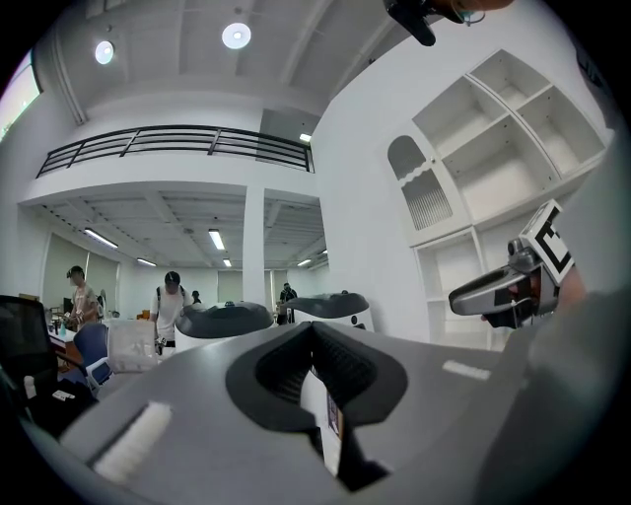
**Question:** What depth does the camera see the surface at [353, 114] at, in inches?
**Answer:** 52.9 inches

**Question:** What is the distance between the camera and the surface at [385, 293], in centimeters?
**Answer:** 102.6 centimeters

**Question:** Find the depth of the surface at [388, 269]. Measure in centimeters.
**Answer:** 101.3 centimeters

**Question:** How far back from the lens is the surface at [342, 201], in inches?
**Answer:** 60.9 inches

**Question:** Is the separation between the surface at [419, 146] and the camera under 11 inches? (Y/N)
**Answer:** N

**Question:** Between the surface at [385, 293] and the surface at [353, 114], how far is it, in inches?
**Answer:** 76.0 inches

